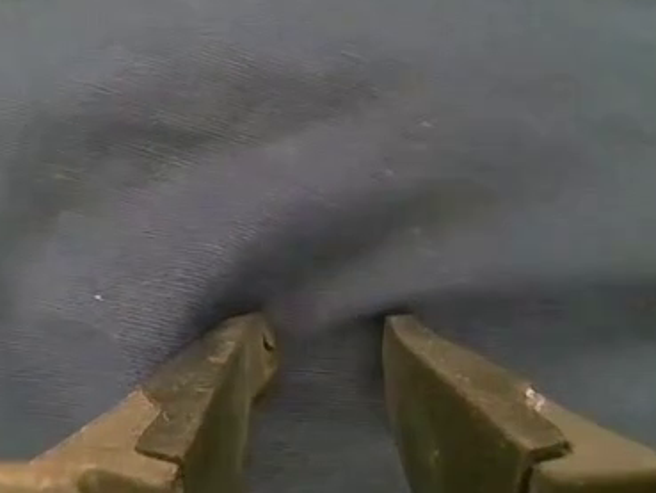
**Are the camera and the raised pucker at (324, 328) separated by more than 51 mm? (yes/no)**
yes

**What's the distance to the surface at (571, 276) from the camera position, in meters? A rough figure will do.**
Depth: 0.12 m.

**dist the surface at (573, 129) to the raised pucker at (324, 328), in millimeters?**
They're about 67 mm apart.

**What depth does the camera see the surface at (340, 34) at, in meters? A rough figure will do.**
I'd say 0.12 m.

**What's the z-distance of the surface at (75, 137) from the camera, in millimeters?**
The surface at (75, 137) sits about 114 mm away.

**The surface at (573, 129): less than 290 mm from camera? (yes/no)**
yes

